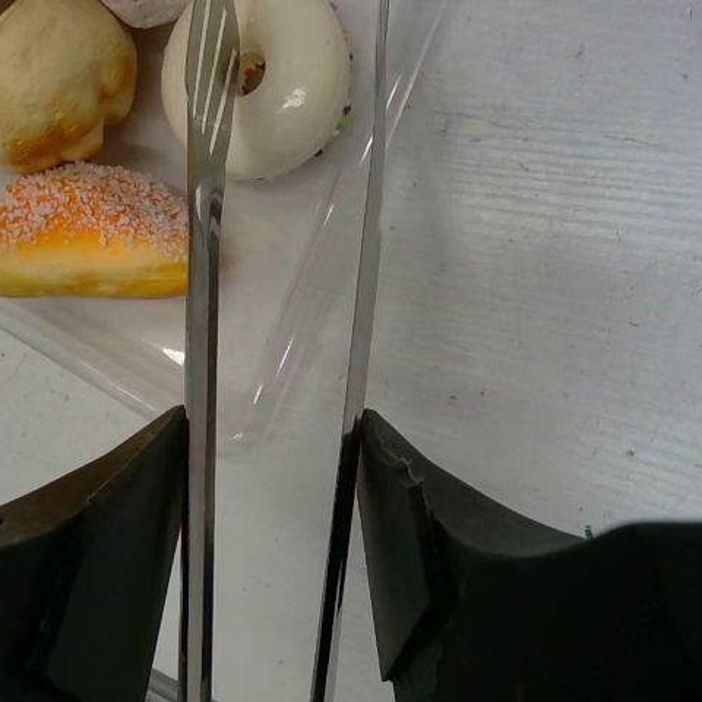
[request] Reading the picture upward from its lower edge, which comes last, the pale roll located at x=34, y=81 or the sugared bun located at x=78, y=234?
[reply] the pale roll
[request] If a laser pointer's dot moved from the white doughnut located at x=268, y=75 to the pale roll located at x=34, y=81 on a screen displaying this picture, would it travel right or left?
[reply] left
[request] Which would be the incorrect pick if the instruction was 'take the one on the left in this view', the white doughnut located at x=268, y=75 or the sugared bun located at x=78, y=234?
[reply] the white doughnut
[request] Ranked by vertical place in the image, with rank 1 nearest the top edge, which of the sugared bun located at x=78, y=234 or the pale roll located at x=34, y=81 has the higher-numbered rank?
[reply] the sugared bun
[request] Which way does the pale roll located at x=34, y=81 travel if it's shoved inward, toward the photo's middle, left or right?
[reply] right
